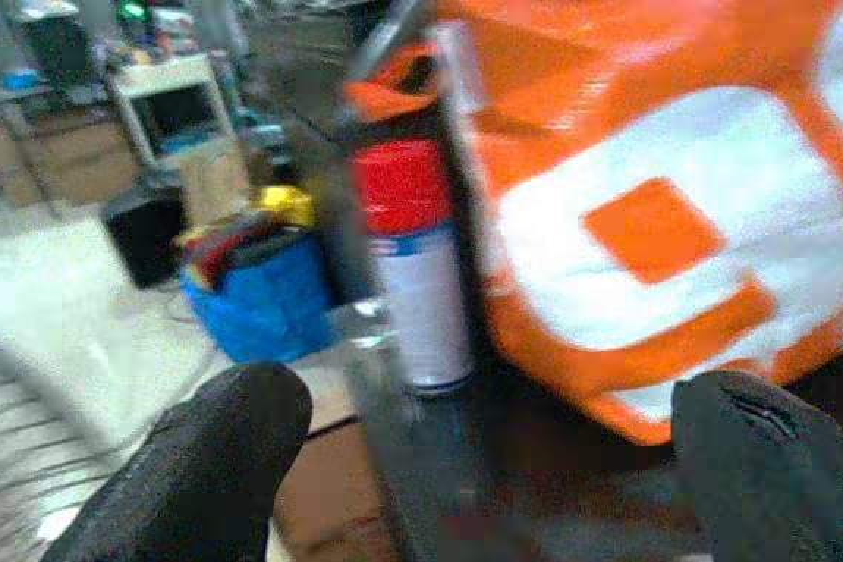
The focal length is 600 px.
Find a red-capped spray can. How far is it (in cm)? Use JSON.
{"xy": [399, 175], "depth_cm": 38.6}
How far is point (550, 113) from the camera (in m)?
0.301
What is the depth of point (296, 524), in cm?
88.4
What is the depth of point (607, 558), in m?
0.339
